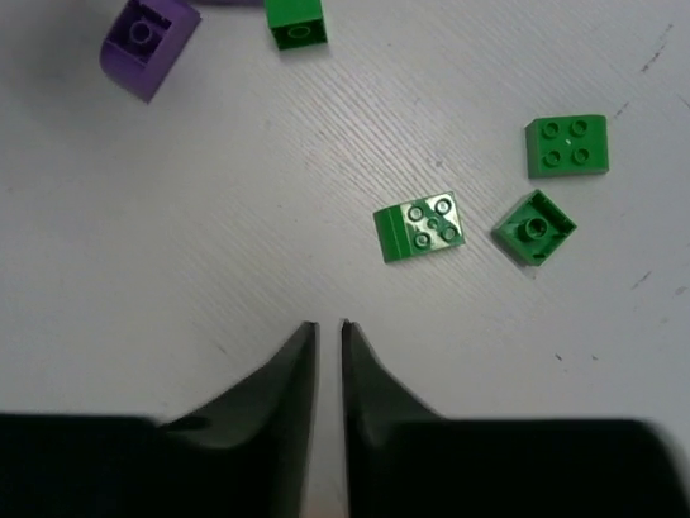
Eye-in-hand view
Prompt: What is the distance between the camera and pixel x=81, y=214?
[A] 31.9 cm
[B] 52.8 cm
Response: A

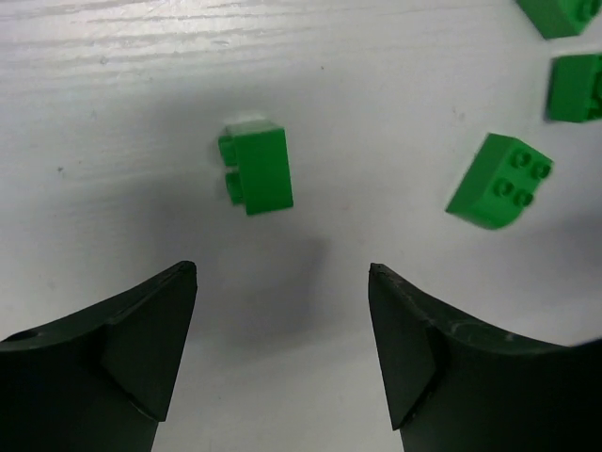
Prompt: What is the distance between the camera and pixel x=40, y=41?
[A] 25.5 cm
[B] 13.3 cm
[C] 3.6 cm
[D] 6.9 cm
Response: B

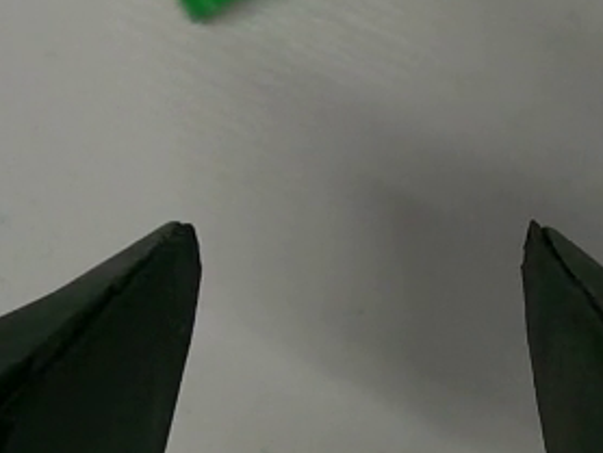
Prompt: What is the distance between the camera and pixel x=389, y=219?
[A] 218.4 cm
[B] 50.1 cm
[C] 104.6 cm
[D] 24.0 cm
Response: D

